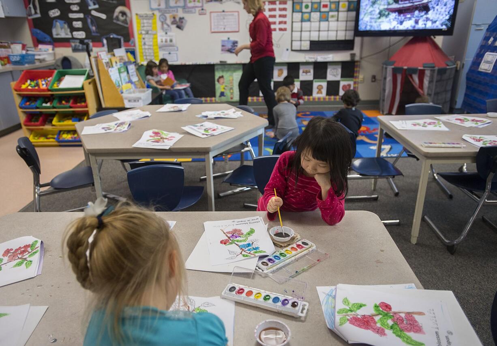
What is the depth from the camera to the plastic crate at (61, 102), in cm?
426.6
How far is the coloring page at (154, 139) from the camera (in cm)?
226.0
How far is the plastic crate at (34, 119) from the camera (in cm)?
435.5
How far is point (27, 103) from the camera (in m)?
4.242
